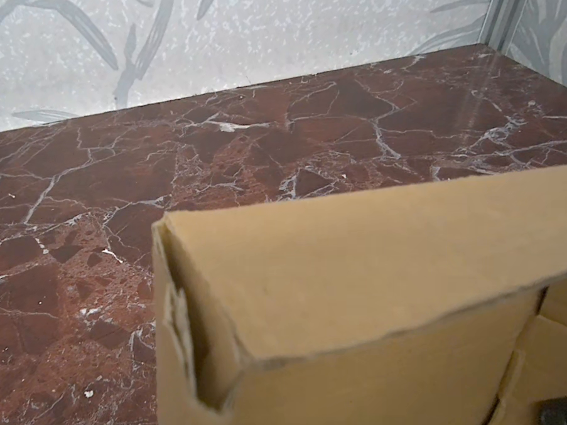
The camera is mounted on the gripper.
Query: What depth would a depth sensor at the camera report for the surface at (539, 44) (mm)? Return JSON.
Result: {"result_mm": 743}
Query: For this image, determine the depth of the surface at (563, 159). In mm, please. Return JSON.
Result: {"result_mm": 530}
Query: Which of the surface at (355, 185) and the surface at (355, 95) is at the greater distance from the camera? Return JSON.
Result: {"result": "surface at (355, 95)"}
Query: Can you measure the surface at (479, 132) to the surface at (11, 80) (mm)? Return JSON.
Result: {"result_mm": 608}
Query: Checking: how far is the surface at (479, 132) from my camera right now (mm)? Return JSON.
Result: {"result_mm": 561}
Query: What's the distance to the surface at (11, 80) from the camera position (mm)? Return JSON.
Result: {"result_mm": 537}
